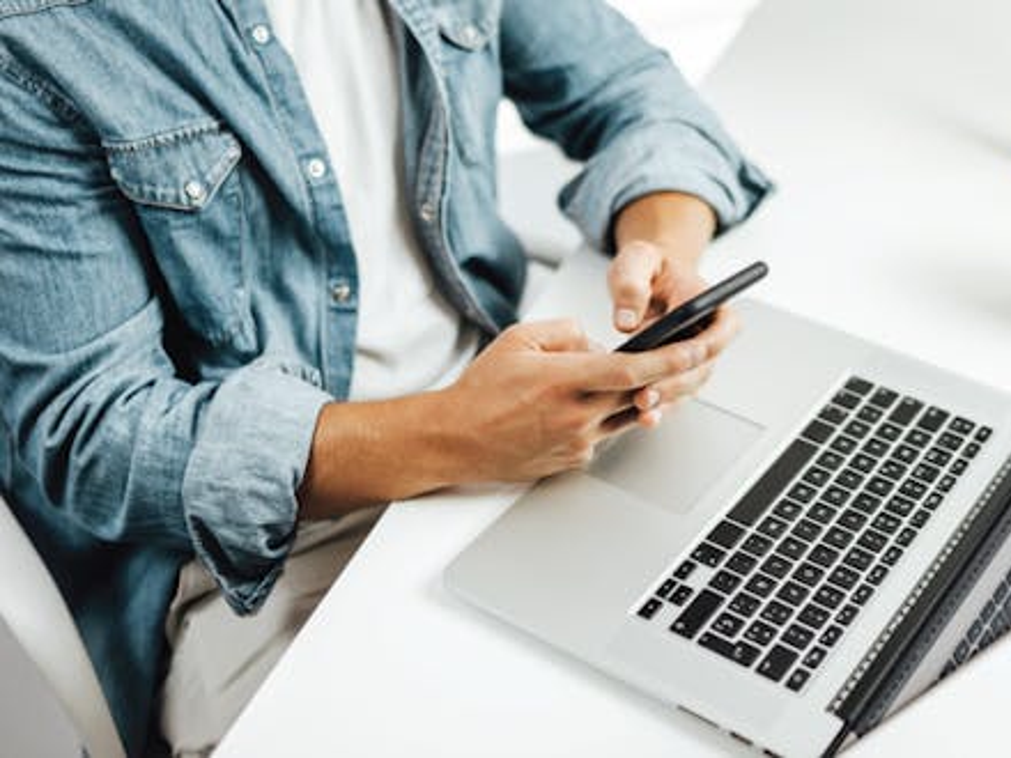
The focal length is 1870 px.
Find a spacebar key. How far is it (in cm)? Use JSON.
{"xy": [773, 483], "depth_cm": 134.9}
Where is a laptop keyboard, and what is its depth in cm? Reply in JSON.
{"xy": [816, 534], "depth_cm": 130.7}
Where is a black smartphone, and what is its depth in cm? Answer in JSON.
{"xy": [692, 313], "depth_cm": 130.7}
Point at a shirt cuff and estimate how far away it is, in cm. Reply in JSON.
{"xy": [251, 476], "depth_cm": 132.1}
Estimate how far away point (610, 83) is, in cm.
169.7
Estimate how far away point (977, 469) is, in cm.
135.4
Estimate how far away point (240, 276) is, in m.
1.463
